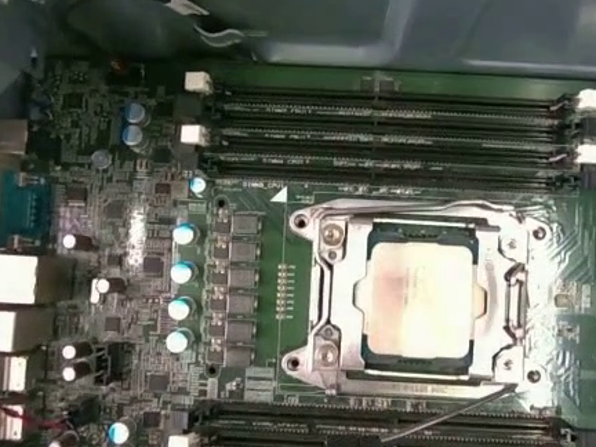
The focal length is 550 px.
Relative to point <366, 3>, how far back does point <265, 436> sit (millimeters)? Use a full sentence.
The depth gap between point <366, 3> and the farther point <265, 436> is 34mm.
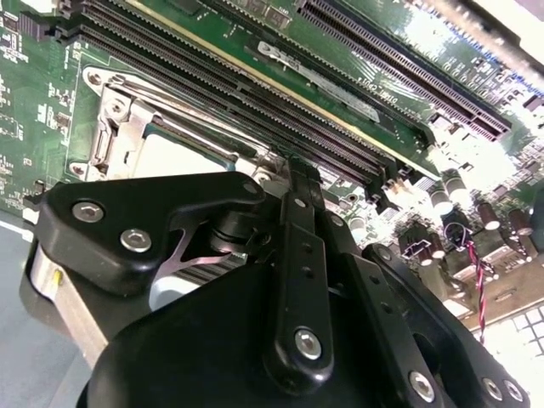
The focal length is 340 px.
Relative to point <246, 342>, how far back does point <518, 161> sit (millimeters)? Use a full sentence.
The depth gap between point <246, 342> and the farther point <518, 161> is 77mm.
